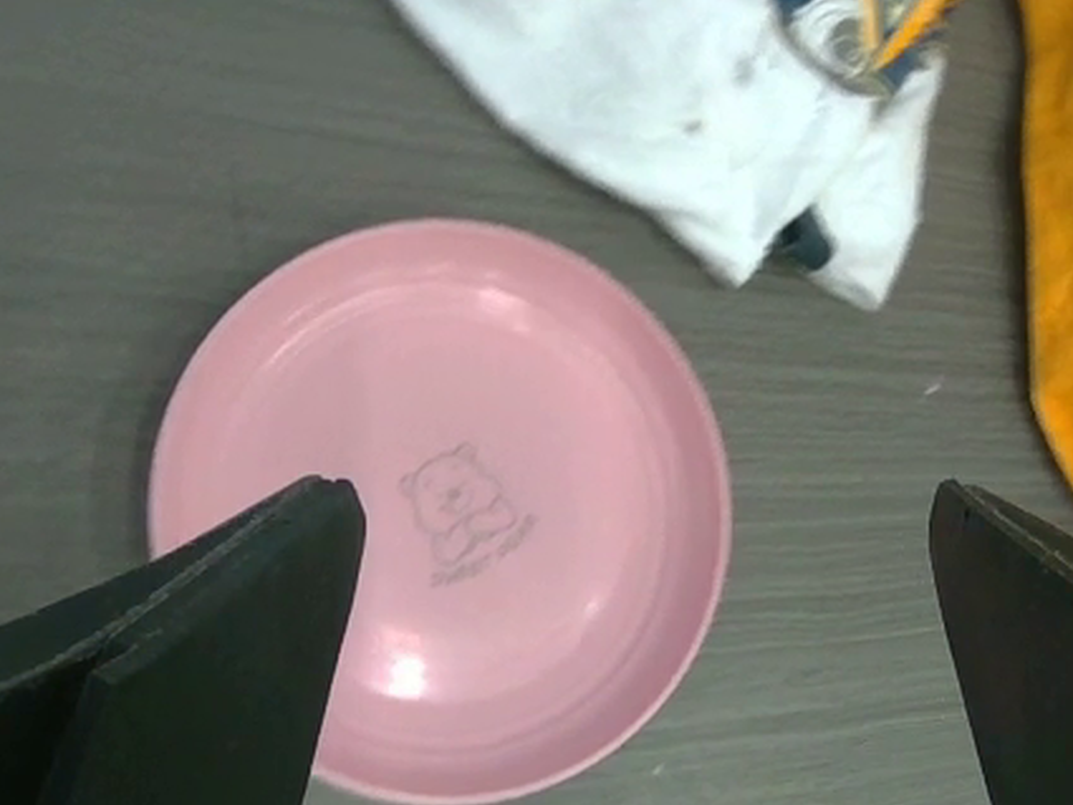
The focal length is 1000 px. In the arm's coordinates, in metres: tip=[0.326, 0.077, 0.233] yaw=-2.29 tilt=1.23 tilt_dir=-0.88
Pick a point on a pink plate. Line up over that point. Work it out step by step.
Pink plate: pixel (518, 422)
Spot straight below the gripper: (379, 614)
Error right in the image ≈ 0.044 m
Error up in the image ≈ 0.072 m
Image right, in the arm's axes = (cos(yaw), sin(yaw)) = (cos(-2.29), sin(-2.29)) = (-0.659, -0.752)
Image up, in the arm's axes = (-sin(yaw), cos(yaw)) = (0.752, -0.659)
Move = error right × image right + error up × image up = 0.044 × (-0.659, -0.752) + 0.072 × (0.752, -0.659) = (0.025, -0.081) m
Goal = tip + move = (0.326, 0.077) + (0.025, -0.081) = (0.351, -0.004) m
Length of the move = √(0.025² + (-0.081)²) = 0.085 m
Already lined up (within 0.02 m)? 0.085 ≥ 0.02, so no
